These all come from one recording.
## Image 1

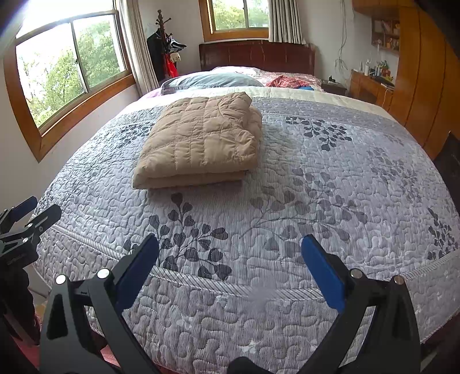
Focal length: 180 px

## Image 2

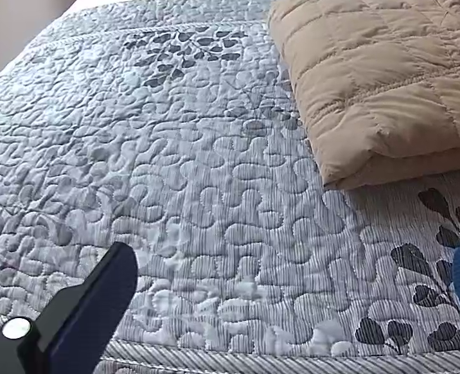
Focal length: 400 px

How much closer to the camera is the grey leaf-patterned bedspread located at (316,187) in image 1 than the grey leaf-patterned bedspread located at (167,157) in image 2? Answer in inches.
3.9

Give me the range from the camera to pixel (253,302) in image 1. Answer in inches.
7.1

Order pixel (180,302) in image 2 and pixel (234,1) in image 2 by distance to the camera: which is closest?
pixel (180,302) in image 2

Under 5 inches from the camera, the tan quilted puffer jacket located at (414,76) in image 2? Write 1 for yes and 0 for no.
0

